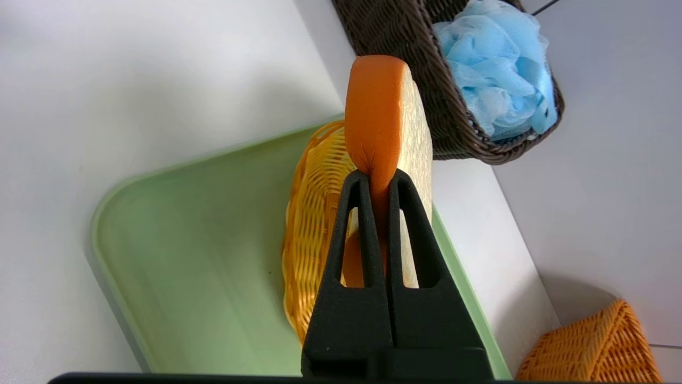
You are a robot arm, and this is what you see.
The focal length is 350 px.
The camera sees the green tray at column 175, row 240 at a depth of 211 mm.
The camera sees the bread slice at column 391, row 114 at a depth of 117 mm.
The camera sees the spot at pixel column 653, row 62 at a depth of 320 mm.
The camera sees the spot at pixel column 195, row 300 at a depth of 209 mm.
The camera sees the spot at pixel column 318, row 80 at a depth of 317 mm.
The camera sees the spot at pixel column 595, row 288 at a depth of 425 mm.
